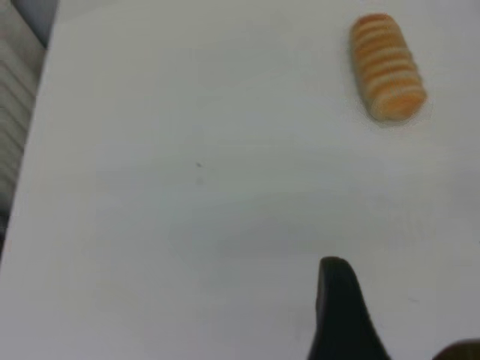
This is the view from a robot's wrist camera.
lens-to-bread seen at (386, 65) distance - 51.5 centimetres
estimated width of the bread seen at (386, 65) - 6.6 centimetres
